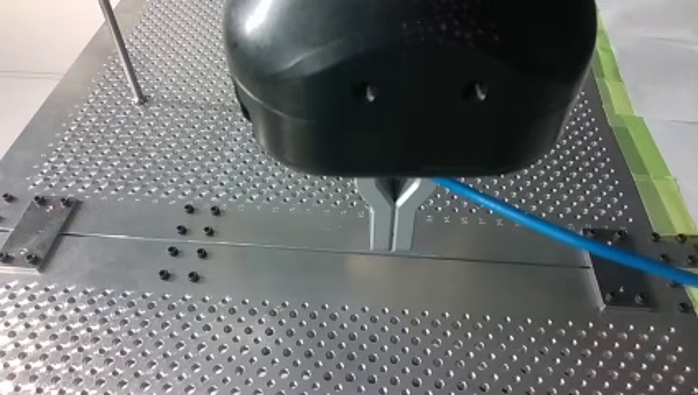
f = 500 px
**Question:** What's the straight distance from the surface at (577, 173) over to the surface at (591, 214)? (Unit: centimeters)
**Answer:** 6.8 cm

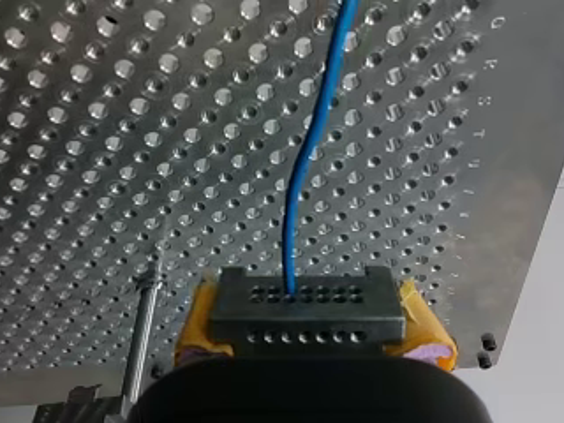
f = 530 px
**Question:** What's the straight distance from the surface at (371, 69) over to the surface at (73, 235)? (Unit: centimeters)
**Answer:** 19.9 cm

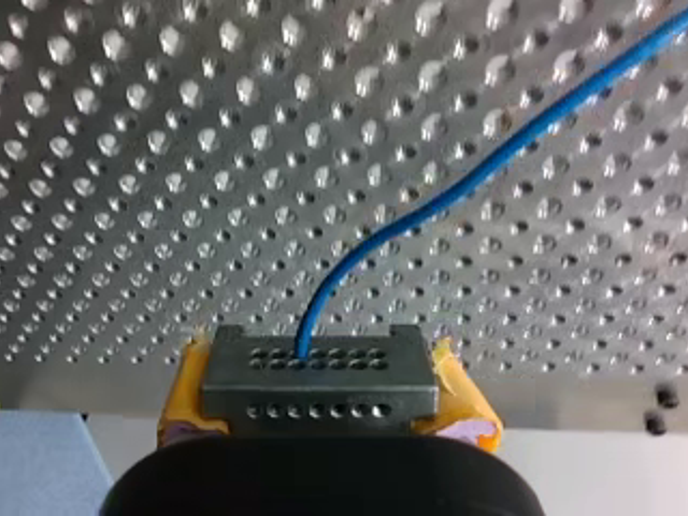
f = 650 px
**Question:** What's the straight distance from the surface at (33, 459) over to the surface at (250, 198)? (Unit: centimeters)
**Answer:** 41.3 cm

